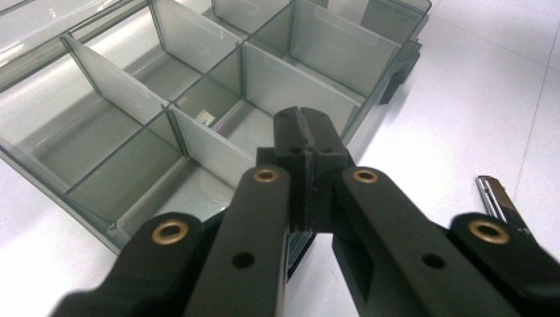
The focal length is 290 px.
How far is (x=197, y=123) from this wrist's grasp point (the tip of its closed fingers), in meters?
0.038

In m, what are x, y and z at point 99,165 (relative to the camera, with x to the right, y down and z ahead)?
(-0.064, 0.002, 0.101)

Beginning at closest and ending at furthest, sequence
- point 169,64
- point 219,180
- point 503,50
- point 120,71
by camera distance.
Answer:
1. point 120,71
2. point 219,180
3. point 169,64
4. point 503,50

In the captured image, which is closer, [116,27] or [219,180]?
[219,180]

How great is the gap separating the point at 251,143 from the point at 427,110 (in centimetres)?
11.4

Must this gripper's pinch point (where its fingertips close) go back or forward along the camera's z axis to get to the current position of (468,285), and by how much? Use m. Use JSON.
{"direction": "back", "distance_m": 0.067}

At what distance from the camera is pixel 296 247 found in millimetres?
105

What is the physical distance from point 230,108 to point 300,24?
6.4cm

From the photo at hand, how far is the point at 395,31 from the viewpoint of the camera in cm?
18.4

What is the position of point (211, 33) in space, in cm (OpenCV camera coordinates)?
(-3.5, -6.4, 14.6)

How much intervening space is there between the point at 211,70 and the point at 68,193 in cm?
7.3

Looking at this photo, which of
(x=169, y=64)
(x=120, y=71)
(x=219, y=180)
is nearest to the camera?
(x=120, y=71)

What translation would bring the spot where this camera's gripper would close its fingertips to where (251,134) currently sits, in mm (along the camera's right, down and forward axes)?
(-21, -9, 52)

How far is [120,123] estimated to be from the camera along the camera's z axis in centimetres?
15.7

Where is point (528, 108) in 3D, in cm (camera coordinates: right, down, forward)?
(16.6, -3.3, 18.9)

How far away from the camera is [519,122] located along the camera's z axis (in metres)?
0.183

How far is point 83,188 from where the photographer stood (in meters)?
0.100

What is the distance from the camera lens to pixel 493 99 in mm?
191

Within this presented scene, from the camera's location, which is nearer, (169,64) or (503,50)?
(169,64)

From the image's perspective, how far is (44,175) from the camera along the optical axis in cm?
13.9

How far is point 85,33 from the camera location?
0.137 metres

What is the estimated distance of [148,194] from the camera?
13.8 cm

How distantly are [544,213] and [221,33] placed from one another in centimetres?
19.4

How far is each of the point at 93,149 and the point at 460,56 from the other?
0.816ft

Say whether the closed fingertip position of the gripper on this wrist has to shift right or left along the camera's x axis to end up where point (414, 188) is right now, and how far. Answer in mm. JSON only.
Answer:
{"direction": "right", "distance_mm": 67}

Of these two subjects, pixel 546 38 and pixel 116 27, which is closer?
pixel 116 27

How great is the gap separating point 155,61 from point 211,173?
0.089m
